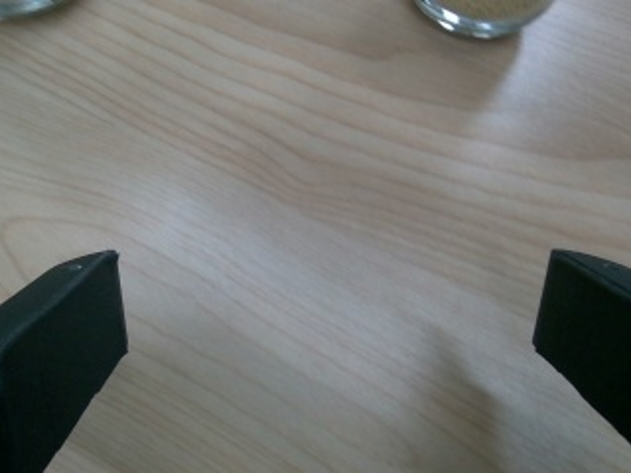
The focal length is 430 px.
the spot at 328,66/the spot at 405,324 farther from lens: The spot at 328,66.
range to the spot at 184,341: 11 centimetres.
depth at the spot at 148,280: 11 centimetres.
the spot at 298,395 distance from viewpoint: 11 centimetres.
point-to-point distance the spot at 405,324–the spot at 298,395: 3 centimetres.
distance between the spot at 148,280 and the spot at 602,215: 14 centimetres.
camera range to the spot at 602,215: 14 centimetres.
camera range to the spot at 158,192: 13 centimetres.
